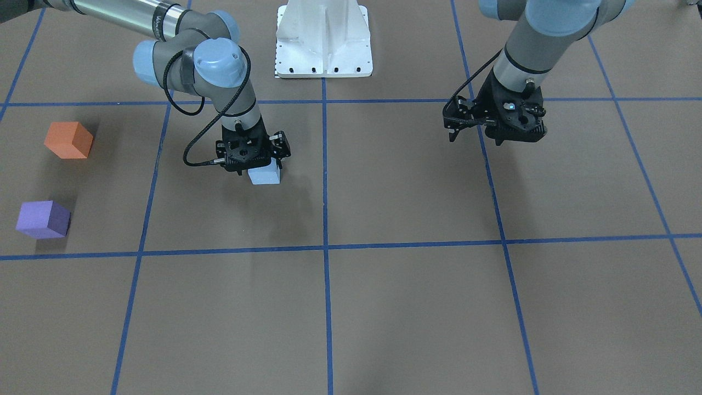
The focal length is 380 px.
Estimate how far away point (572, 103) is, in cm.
103.1
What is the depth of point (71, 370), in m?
0.714
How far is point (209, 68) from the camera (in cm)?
58.1
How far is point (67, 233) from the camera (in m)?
0.817
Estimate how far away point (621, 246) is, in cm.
87.2
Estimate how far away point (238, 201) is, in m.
0.872
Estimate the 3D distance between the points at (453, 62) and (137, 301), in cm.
98.6
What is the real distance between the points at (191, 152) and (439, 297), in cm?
67.6
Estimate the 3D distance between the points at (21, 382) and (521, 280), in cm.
100.0
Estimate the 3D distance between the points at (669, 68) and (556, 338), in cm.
91.4
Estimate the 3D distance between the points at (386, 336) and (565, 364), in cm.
36.0
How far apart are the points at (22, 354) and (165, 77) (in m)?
0.601
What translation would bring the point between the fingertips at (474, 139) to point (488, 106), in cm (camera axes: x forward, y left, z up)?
-12.6, 1.7, 3.3
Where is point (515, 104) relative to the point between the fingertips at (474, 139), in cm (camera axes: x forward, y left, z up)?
-17.2, -0.7, 2.5
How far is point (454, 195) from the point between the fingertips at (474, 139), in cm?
19.9
